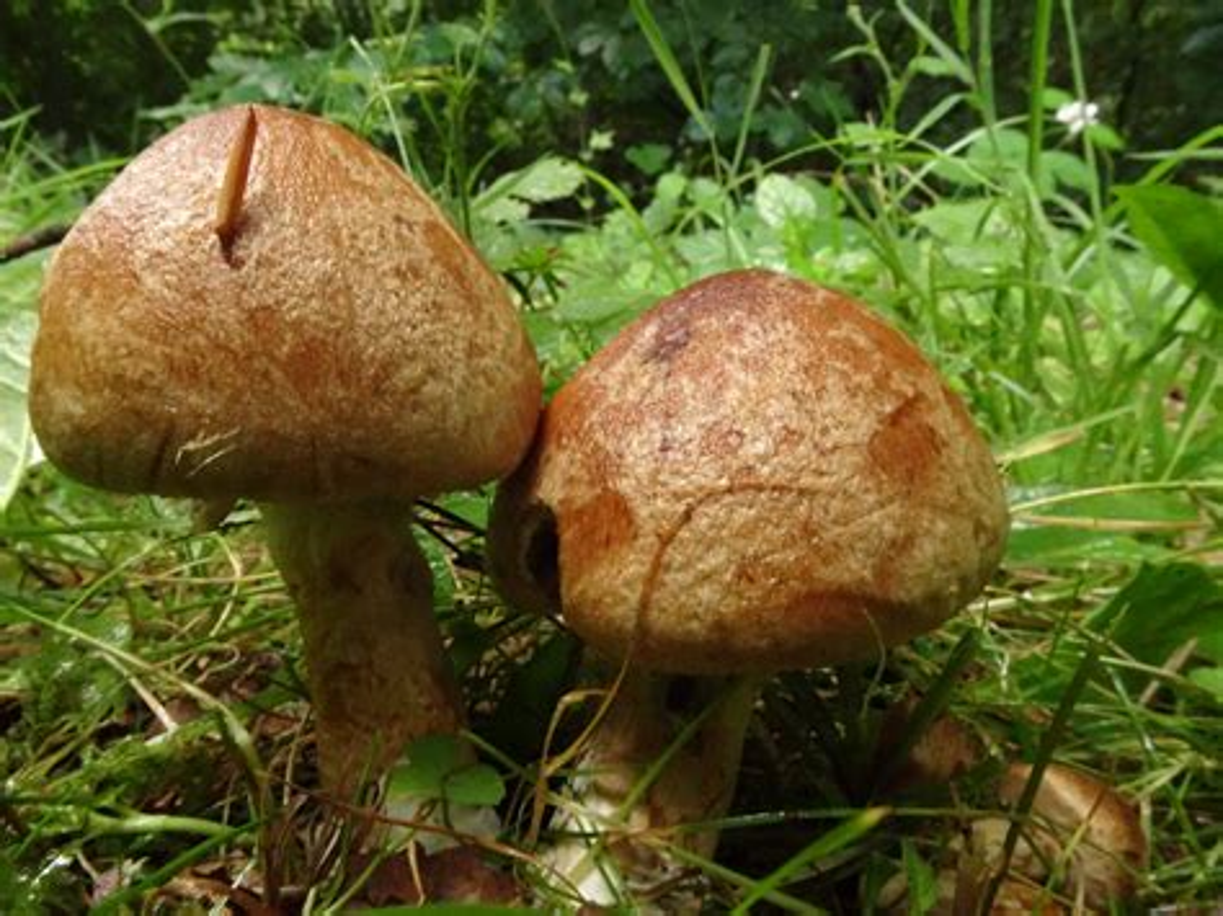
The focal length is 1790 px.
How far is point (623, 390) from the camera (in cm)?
28.1
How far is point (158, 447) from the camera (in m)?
0.262
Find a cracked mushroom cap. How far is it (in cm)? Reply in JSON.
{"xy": [749, 488], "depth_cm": 26.3}
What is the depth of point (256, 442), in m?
0.260
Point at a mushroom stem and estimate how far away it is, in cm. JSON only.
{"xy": [365, 636], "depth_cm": 30.7}
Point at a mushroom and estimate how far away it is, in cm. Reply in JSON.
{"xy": [295, 385], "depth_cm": 26.0}
